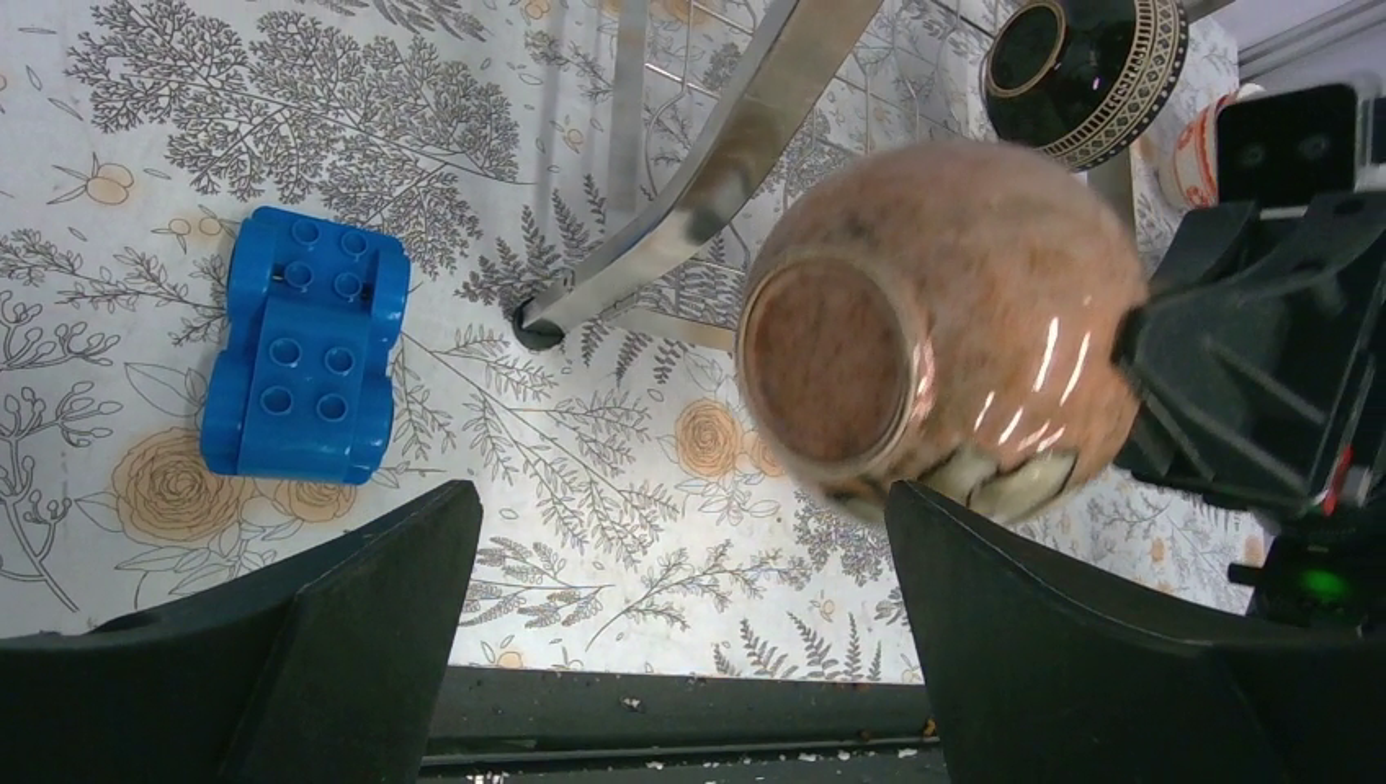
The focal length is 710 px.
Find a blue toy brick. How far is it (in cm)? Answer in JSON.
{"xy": [301, 399], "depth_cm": 22.7}
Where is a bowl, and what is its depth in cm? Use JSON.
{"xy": [1084, 56], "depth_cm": 37.6}
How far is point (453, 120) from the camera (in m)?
0.305
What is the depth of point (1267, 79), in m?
0.806
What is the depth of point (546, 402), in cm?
31.1
